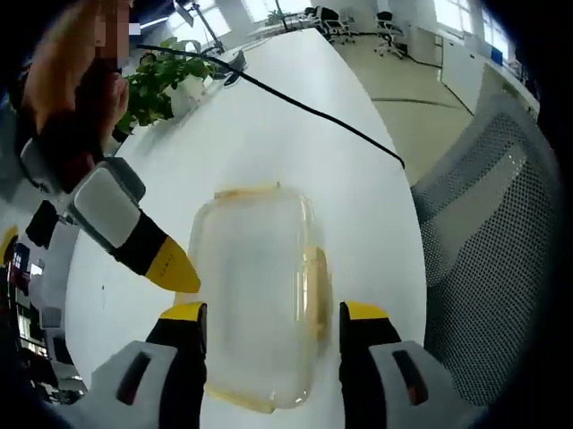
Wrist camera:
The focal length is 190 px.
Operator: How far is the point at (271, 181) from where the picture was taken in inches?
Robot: 10.2 inches.
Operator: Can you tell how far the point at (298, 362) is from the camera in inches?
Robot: 5.8 inches.
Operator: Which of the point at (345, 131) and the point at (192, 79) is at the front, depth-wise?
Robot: The point at (345, 131).
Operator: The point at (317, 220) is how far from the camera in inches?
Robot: 8.4 inches.
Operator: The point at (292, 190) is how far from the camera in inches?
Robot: 9.5 inches.
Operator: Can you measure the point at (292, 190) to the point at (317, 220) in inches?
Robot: 2.1 inches.
